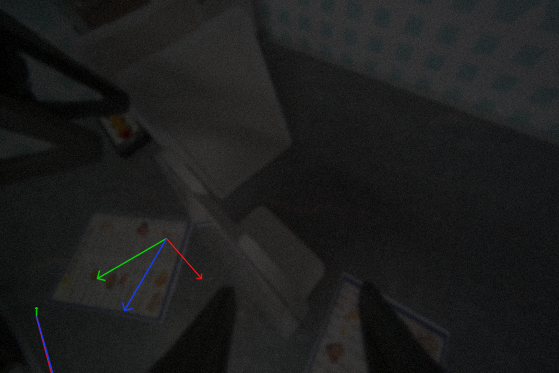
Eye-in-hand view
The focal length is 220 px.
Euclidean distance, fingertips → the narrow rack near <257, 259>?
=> About 53 millimeters
